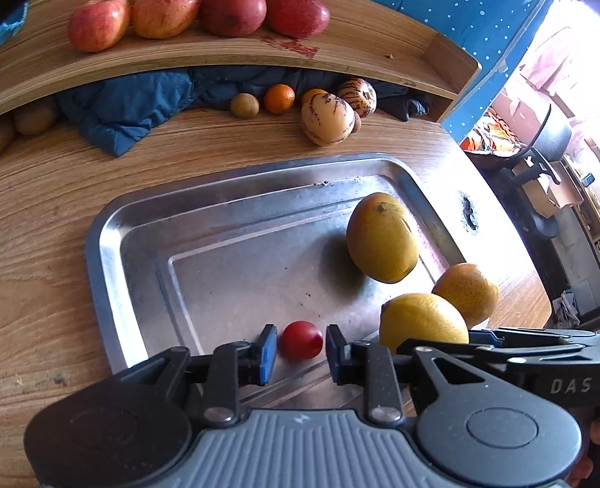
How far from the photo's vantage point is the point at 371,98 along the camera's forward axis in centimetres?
29.9

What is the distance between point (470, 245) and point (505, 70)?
16.25 inches

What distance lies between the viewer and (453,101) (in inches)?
14.68

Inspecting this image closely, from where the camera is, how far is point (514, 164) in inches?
49.62

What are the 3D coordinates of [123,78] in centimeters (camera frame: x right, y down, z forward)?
(-15.0, -14.4, 17.9)

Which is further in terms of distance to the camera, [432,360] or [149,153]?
[149,153]

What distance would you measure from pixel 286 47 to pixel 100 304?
0.28 m

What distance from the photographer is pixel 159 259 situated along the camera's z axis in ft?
0.56

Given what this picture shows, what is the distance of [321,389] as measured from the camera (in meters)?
0.16

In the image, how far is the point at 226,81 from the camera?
0.24 meters

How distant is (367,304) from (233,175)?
0.14m

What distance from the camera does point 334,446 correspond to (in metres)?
0.05

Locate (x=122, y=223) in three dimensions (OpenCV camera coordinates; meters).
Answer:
(-0.121, -0.016, 0.167)

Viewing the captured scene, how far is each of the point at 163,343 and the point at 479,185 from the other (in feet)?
1.43

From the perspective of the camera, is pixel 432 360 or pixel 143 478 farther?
pixel 432 360

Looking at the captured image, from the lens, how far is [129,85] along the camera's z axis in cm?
18.5

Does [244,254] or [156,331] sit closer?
[156,331]
